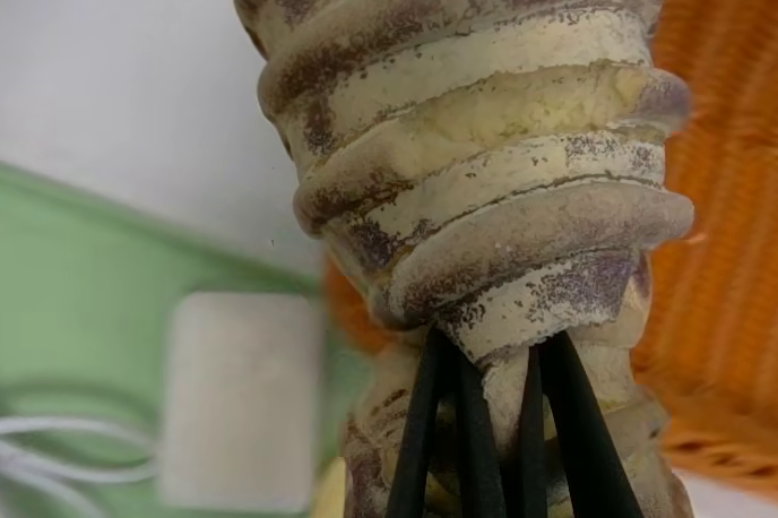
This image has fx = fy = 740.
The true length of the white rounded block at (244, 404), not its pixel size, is 9 centimetres.
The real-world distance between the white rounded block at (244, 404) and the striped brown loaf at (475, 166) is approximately 21 centimetres.
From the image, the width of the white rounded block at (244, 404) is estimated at 6 centimetres.
